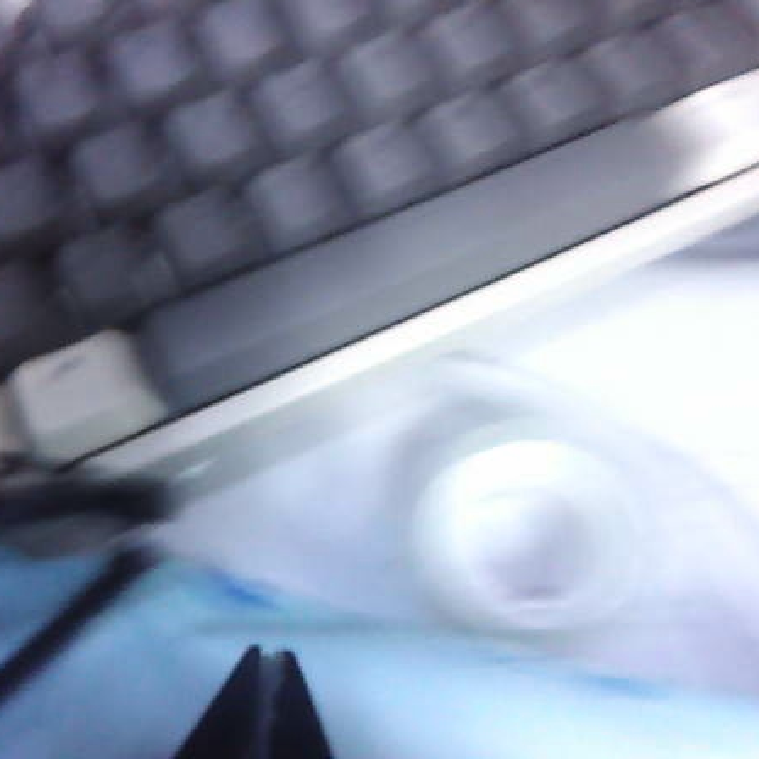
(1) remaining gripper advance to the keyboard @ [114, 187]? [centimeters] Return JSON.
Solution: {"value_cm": 7.9}
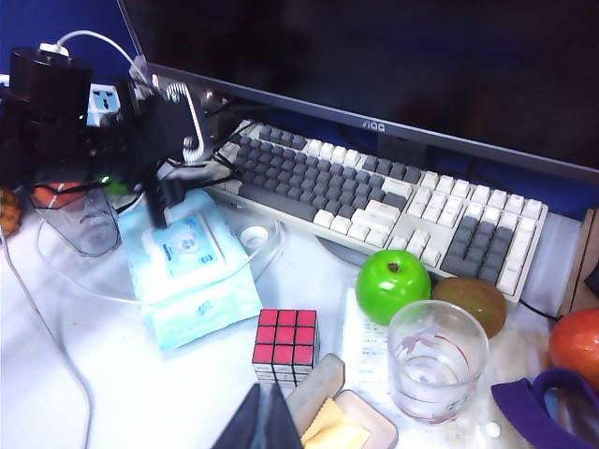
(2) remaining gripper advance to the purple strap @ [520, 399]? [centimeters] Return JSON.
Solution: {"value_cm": 16.1}
